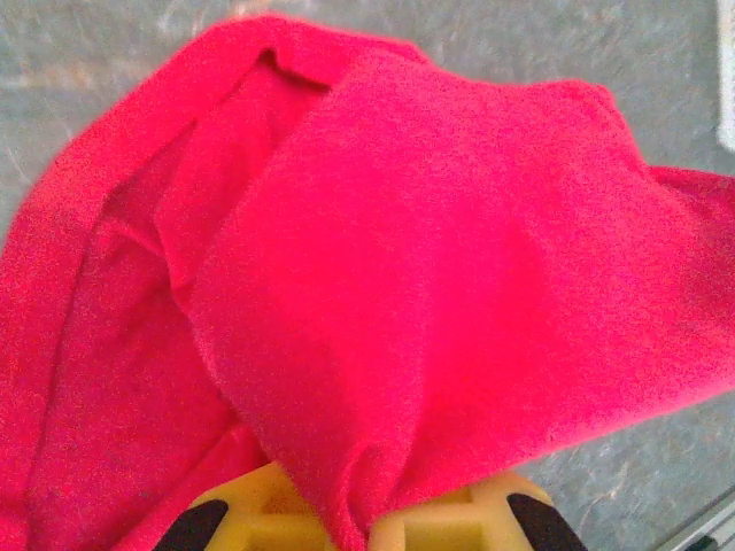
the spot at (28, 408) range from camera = 18 cm
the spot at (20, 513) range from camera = 18 cm
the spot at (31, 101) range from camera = 18 cm
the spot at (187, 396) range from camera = 21 cm
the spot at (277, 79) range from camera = 22 cm
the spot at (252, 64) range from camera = 21 cm
